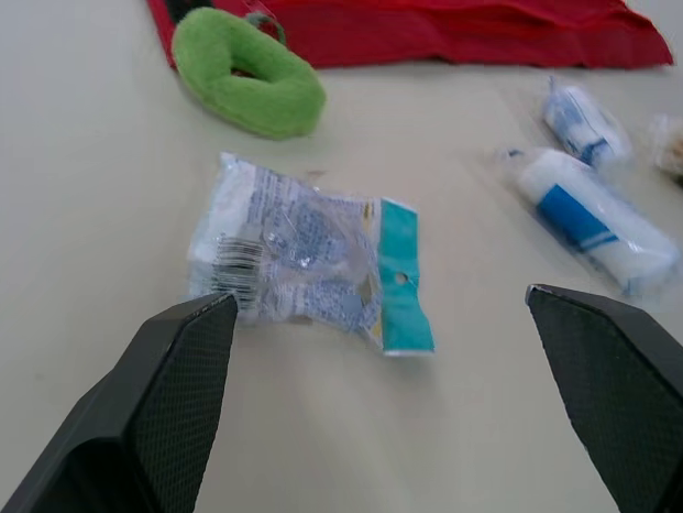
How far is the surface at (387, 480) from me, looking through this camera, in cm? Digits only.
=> 13.6
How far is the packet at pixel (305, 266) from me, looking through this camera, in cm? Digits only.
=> 16.2
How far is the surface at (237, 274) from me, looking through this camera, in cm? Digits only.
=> 14.6
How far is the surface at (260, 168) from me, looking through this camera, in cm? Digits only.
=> 16.7
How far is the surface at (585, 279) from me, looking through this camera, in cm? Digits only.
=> 22.3
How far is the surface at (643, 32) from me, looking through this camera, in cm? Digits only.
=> 41.4
